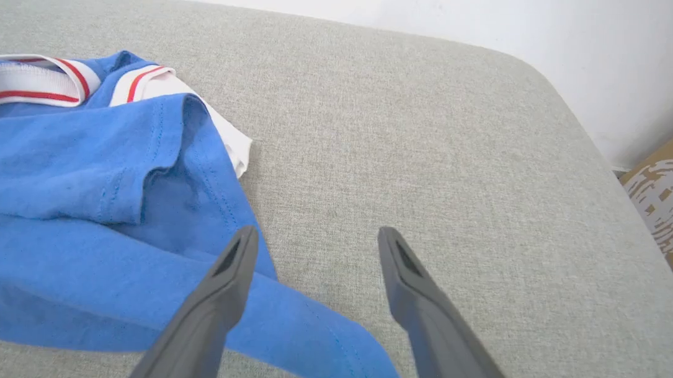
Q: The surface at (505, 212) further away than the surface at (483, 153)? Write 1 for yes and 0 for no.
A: 0
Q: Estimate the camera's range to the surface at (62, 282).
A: Approximately 11.8 cm
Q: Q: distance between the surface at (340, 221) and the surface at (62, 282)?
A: Approximately 14.3 cm
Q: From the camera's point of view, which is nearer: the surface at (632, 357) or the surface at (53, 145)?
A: The surface at (53, 145)
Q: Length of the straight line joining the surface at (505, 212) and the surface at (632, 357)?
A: Approximately 11.6 cm
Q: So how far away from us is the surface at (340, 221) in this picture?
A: Approximately 19.9 cm
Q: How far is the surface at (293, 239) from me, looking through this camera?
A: Approximately 18.6 cm
